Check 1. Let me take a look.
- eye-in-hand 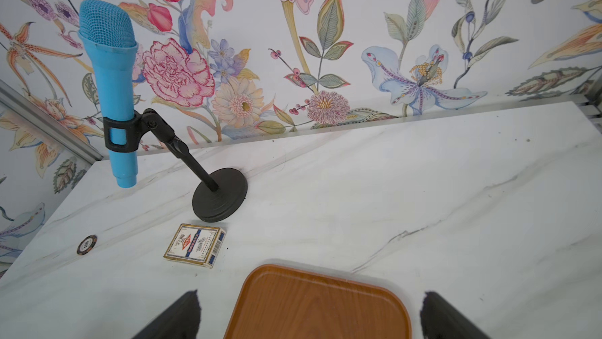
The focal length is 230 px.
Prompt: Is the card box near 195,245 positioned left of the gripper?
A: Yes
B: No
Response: A

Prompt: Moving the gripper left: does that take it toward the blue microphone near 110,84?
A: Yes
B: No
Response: A

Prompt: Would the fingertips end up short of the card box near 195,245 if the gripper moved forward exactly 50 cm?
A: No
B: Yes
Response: A

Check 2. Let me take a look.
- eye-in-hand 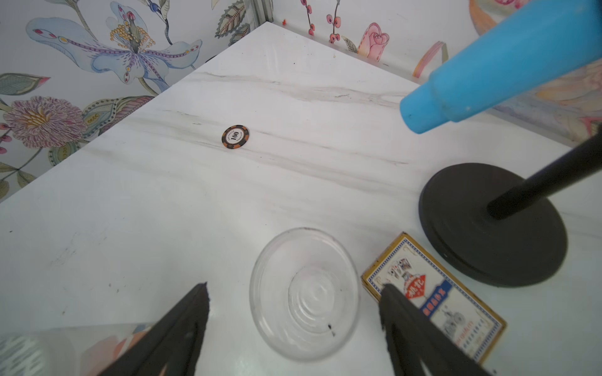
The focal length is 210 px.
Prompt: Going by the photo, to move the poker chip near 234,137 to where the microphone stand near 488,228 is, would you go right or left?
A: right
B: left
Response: A

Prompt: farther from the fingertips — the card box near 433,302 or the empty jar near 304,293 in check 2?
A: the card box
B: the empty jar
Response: A

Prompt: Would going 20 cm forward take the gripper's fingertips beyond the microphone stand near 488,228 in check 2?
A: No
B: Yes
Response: B

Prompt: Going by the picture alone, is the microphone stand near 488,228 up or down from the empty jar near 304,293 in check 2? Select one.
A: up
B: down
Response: A

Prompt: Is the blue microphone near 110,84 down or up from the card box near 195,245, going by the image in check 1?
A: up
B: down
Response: A

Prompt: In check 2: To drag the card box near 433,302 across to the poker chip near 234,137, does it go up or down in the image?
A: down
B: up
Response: B

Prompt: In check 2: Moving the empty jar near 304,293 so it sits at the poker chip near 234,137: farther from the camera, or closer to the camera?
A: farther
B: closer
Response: A

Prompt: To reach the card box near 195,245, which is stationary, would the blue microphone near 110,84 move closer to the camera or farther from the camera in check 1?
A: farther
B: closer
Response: A

